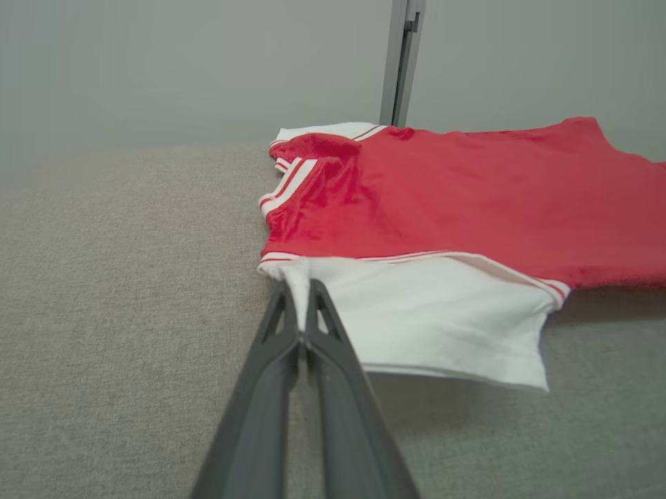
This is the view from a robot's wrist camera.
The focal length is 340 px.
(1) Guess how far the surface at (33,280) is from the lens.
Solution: 0.218 metres
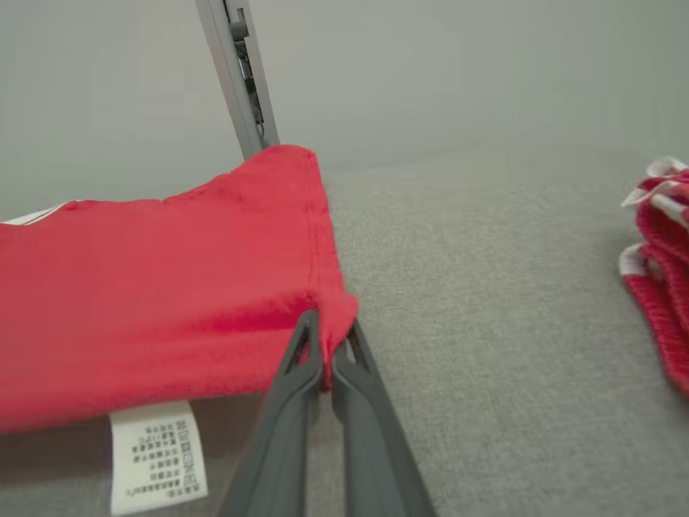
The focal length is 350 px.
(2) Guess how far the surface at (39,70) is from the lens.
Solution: 0.506 metres
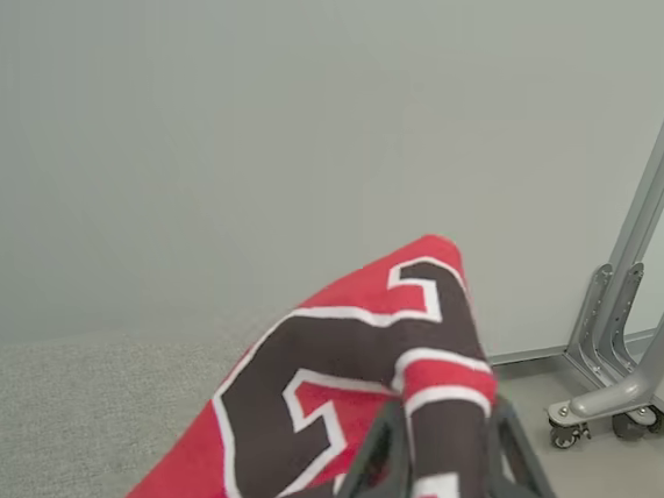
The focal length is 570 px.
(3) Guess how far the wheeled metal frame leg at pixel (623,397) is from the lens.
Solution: 0.745 metres
